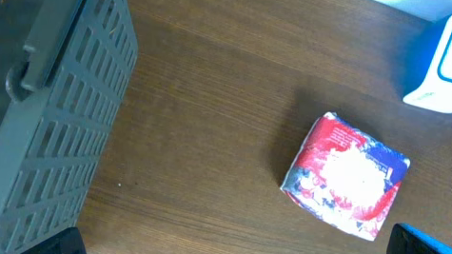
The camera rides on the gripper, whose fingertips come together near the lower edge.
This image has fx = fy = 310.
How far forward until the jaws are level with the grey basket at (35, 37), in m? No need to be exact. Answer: 0.10 m
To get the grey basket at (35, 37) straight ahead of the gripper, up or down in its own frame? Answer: up
